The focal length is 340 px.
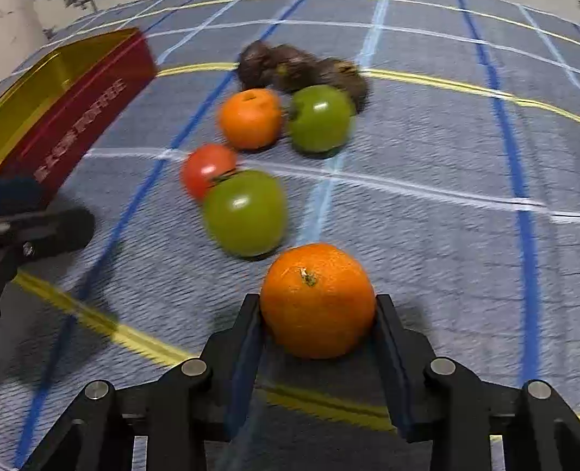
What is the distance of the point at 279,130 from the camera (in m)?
0.18

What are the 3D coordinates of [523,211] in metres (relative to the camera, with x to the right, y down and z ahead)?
(0.120, -0.011, 0.141)

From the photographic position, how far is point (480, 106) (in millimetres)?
191

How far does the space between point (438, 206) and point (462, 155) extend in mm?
43

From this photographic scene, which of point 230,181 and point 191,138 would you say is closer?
point 230,181

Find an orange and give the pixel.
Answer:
(314,284)

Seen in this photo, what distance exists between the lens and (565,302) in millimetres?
112

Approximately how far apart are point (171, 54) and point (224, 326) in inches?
11.65

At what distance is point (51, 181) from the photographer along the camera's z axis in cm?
19.5

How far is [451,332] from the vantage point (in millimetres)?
118

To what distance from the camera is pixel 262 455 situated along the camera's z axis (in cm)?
10.3

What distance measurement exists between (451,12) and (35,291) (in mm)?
480

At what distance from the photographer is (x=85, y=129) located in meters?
0.21

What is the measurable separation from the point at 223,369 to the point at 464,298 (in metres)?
0.10

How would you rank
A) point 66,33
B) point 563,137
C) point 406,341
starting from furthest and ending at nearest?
point 66,33, point 563,137, point 406,341

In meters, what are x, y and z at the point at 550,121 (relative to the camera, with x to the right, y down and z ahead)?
(0.187, -0.080, 0.176)

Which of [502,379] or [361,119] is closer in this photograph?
[502,379]

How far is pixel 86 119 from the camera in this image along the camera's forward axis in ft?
0.69
